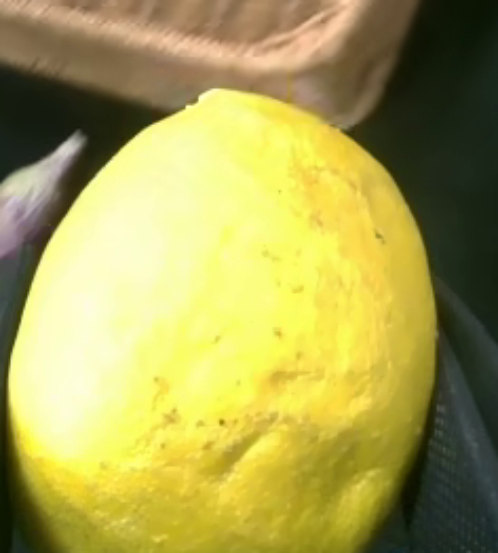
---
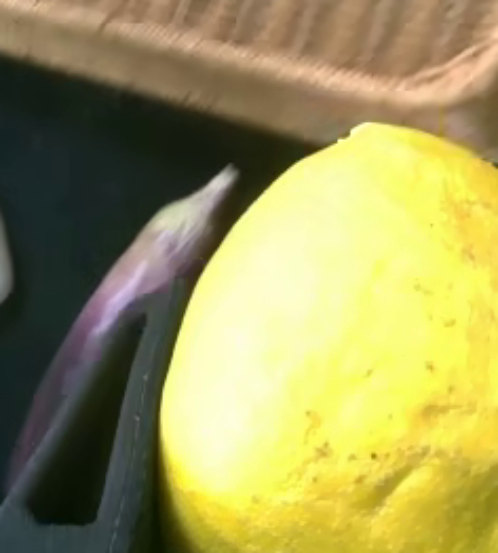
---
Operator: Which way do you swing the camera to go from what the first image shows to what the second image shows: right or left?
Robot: left
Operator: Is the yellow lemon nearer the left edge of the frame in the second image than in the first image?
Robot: no
